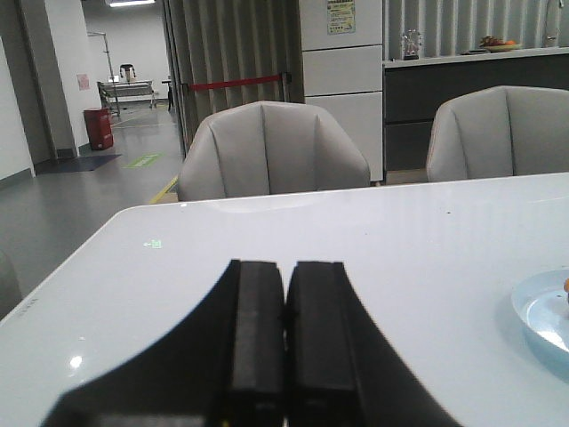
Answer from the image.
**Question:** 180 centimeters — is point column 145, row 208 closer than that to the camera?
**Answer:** yes

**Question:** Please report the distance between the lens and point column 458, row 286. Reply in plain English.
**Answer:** From the viewpoint of this photo, point column 458, row 286 is 51.8 centimeters away.

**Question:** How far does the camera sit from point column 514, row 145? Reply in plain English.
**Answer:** Along the camera's viewing axis, point column 514, row 145 is 108.4 centimeters out.

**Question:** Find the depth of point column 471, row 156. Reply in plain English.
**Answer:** From where the picture was taken, point column 471, row 156 is about 106.4 centimeters away.

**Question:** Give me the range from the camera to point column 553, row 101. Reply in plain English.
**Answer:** The distance from the camera to point column 553, row 101 comes out to 105.3 centimeters.

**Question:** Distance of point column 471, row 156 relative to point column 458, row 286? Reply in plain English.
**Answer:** A straight line from point column 458, row 286 to point column 471, row 156 would be 63.2 centimeters long.

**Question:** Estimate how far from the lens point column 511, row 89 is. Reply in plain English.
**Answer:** Along the camera's viewing axis, point column 511, row 89 is 110.5 centimeters out.

